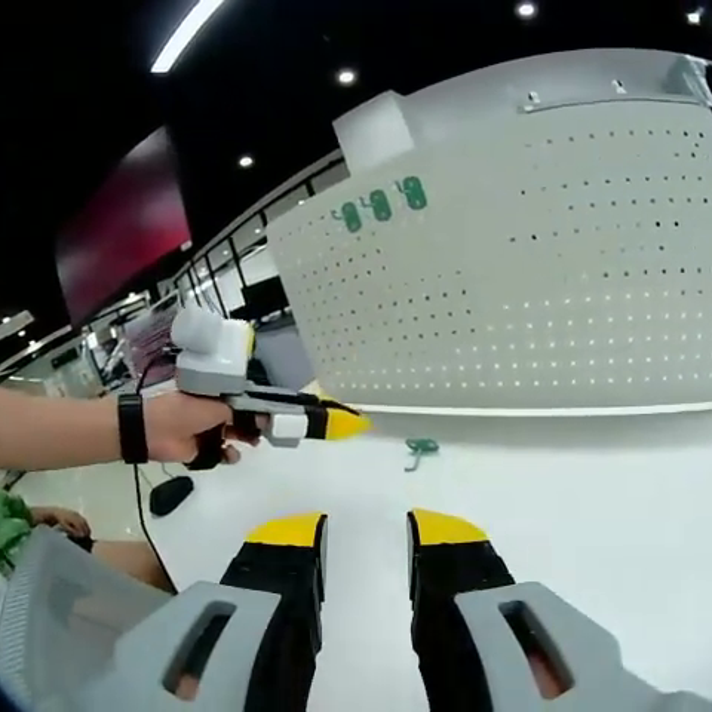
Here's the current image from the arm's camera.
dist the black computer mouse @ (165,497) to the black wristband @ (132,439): 0.290 m.
